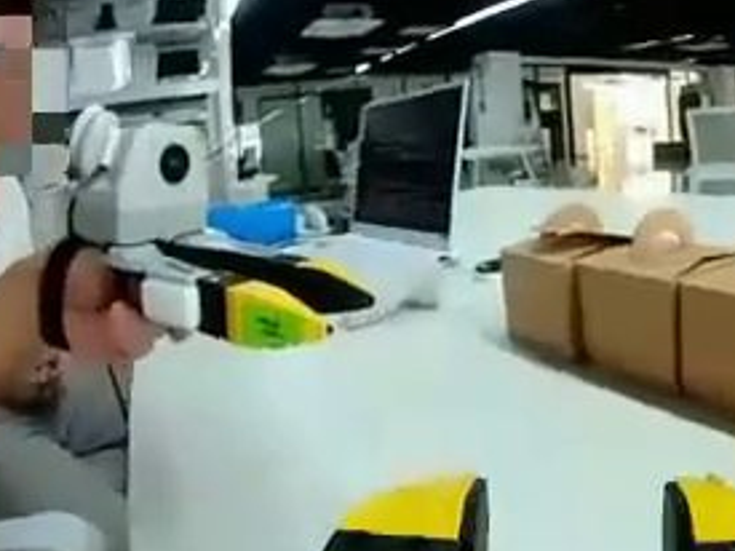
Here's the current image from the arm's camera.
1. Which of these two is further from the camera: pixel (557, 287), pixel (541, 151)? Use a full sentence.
Between pixel (557, 287) and pixel (541, 151), the greater distance from the camera belongs to pixel (541, 151).
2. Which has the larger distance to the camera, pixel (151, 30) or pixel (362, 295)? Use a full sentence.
From the camera's viewpoint, the farther of pixel (151, 30) and pixel (362, 295) is pixel (151, 30).
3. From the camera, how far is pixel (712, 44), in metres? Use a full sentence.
From the viewpoint of this photo, pixel (712, 44) is 4.07 m away.
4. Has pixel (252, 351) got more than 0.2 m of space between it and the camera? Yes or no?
yes
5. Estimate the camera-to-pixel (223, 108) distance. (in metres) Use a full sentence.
From the viewpoint of this photo, pixel (223, 108) is 2.11 m away.
